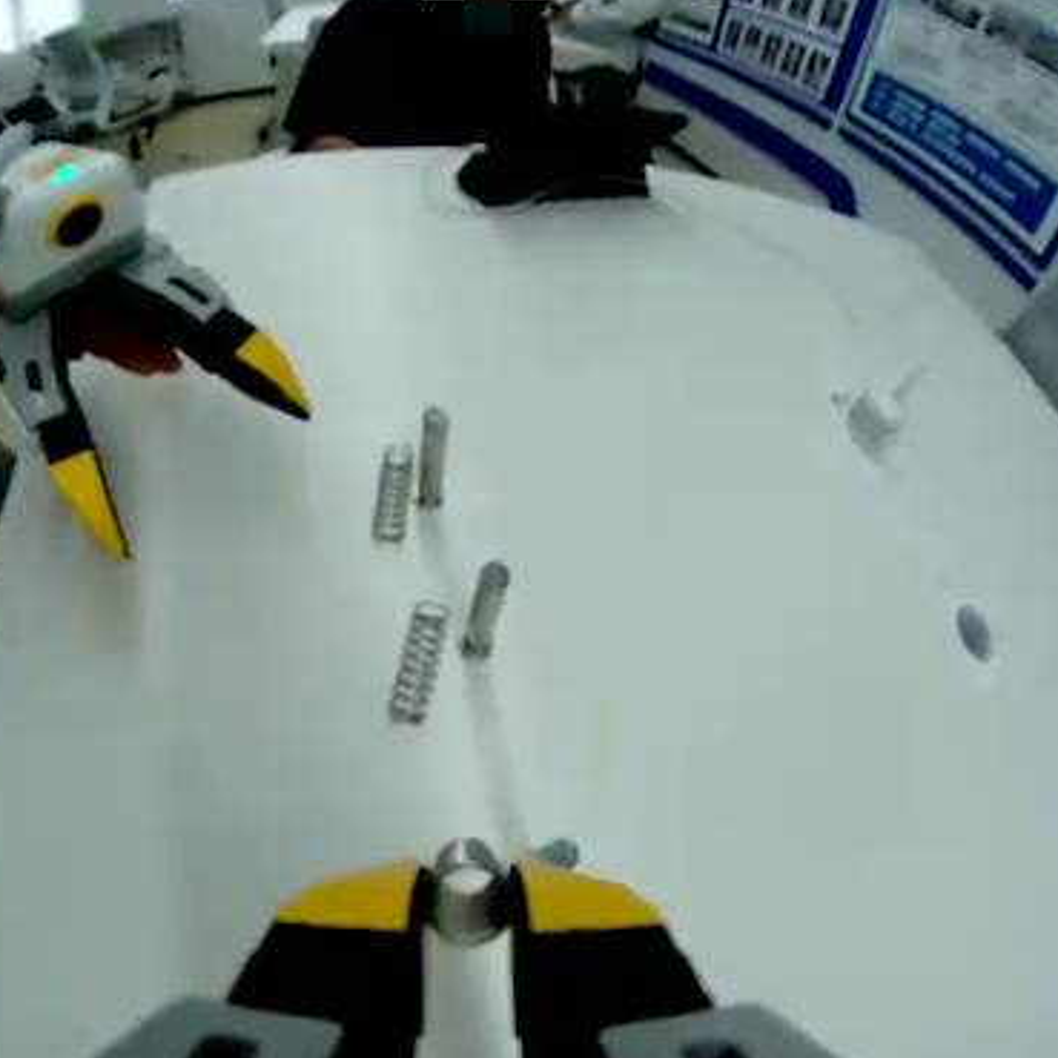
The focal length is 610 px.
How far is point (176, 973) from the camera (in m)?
0.176
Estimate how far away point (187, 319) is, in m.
0.236
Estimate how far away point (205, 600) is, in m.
0.260
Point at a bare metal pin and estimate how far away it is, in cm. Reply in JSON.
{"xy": [491, 592], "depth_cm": 21.6}
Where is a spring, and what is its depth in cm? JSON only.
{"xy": [420, 660], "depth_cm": 25.5}
